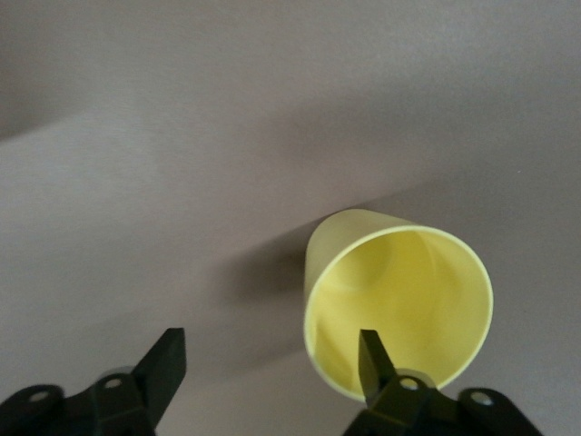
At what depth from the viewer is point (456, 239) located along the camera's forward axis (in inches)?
5.83

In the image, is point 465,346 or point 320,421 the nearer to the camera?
point 465,346

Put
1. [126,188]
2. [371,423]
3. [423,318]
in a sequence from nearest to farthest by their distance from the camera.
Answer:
[371,423] → [423,318] → [126,188]

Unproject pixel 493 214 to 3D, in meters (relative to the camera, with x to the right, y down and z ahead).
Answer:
(0.127, -0.005, 0.223)

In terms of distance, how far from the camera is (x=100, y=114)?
19.2 cm

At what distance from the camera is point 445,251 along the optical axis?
0.545 feet

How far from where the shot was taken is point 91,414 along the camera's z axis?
0.332ft

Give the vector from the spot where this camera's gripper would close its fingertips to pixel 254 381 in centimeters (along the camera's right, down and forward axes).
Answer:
(-1.6, 4.7, 7.6)

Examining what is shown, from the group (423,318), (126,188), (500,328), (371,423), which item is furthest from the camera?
(500,328)

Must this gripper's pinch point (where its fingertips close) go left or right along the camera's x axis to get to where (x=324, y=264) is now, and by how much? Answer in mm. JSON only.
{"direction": "right", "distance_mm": 22}

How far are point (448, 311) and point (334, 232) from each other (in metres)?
0.067

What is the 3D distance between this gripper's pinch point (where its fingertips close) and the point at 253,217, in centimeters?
8.2

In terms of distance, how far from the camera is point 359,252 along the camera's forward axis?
8.63 inches

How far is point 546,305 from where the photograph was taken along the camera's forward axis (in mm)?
242

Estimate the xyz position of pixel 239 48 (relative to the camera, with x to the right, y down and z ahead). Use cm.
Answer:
(-2.9, -9.4, 18.9)

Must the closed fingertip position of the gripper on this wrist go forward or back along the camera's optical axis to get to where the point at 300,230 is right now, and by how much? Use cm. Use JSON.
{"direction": "forward", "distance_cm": 5.2}

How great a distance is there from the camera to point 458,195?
8.58 inches

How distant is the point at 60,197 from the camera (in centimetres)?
20.1

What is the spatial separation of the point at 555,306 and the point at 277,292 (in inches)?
7.61

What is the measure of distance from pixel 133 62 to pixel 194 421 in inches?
9.21

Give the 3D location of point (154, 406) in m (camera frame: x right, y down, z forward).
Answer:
(-0.048, 0.064, 0.121)

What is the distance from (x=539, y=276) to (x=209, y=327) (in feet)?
0.733

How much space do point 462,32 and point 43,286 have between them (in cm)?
28.8

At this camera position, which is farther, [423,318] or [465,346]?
[423,318]

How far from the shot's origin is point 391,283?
21.2 cm

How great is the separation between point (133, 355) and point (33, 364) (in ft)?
0.209
